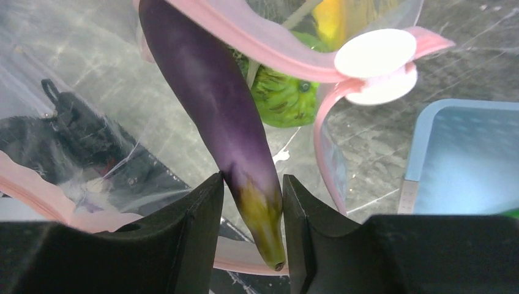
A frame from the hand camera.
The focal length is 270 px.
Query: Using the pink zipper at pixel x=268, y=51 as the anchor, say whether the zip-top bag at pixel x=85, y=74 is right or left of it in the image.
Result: left
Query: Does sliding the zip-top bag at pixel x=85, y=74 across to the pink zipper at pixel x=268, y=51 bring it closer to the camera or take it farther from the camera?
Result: closer
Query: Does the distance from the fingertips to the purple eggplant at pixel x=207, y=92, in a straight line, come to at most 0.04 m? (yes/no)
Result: no
